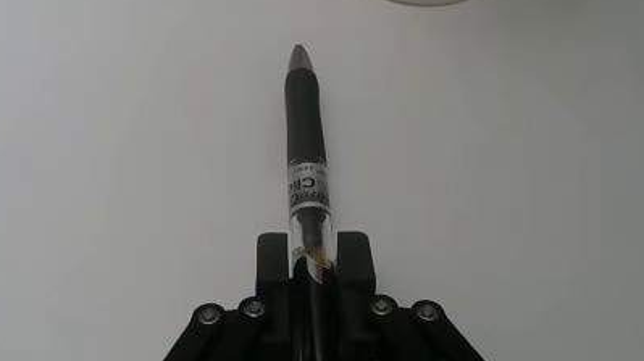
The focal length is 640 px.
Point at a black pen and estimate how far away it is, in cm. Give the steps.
Location: (313, 245)
Opposite edges: (290, 214), (330, 212)
Size in pixels = √((330 − 290)² + (214 − 212)²) = 40 px
Actual size ≈ 1.1 cm
Distance = focal length × actual size ÷ size in pixels = 640 × 1.1 ÷ 40 = 17.6 cm
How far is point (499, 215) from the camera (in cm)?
19.0
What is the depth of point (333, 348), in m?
0.155
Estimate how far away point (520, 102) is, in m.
0.219
